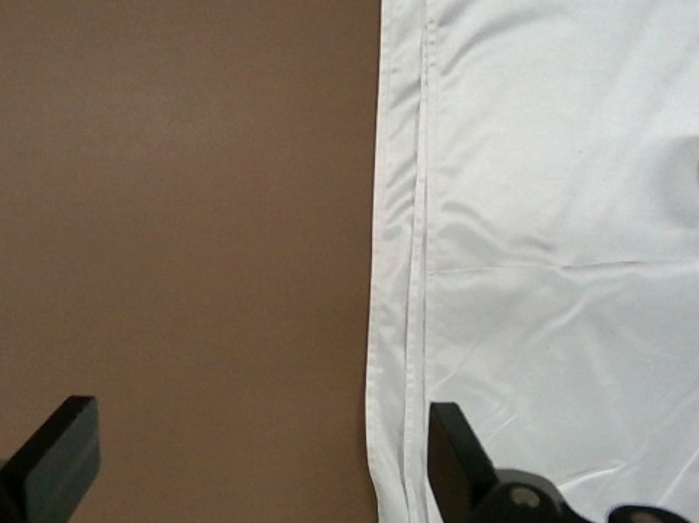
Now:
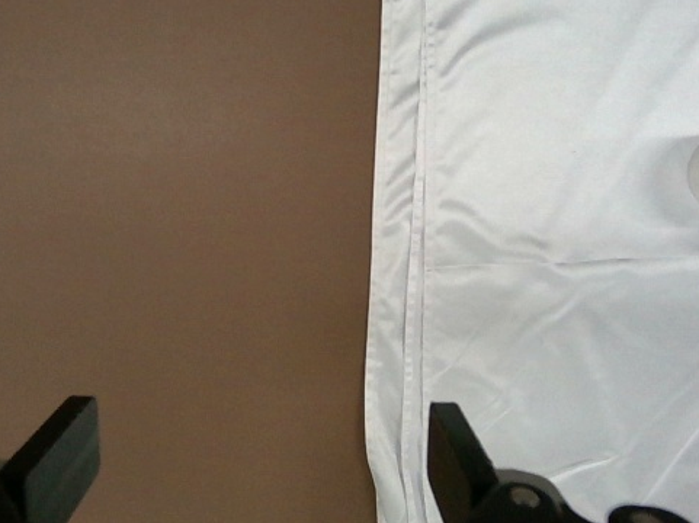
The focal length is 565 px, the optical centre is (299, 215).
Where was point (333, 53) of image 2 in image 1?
[331, 51]
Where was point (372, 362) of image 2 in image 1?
[373, 369]
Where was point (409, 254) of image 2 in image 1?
[410, 258]
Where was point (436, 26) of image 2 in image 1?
[437, 24]
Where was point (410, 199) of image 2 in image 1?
[411, 202]
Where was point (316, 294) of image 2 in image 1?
[315, 299]
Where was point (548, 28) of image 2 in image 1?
[553, 24]
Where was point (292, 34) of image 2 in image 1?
[289, 32]
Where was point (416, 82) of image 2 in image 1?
[417, 80]
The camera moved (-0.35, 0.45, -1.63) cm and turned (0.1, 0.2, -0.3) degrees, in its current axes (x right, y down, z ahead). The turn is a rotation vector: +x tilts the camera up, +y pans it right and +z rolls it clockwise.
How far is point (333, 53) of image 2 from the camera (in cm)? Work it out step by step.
Match in image 1: (331, 51)
Lens distortion: small
Corrected for the turn = (331, 51) rotated by (-0.1, -0.2, 0.3) degrees = (330, 52)
Shift in x = 330 − 333 = -3 px, too small to triangulate
Estimated depth ≈ 60.5 cm
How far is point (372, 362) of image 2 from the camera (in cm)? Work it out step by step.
Match in image 1: (373, 369)
Lens distortion: small
Corrected for the turn = (373, 369) rotated by (-0.1, -0.2, 0.3) degrees = (370, 370)
Shift in y = 370 − 362 = 8 px, too small to triangulate
Estimated depth ≈ 63.2 cm
